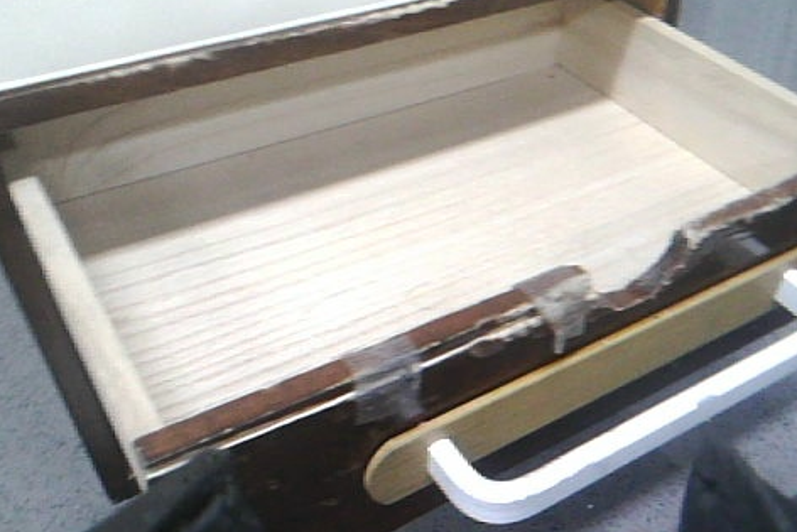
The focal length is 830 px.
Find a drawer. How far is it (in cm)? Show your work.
Position in the image: (276, 266)
Edges: (58, 372), (736, 64)
Apparent size = sqrt((736 - 58)^2 + (372 - 64)^2) = 745 px
Actual size: about 33.6 cm
Depth = focal length * actual size / apparent size = 830 * 33.6 / 745 = 37.4 cm
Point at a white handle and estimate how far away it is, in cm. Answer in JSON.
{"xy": [490, 502], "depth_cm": 23.3}
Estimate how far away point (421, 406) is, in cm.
23.5
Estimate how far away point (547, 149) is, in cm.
43.3
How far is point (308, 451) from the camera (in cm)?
22.0
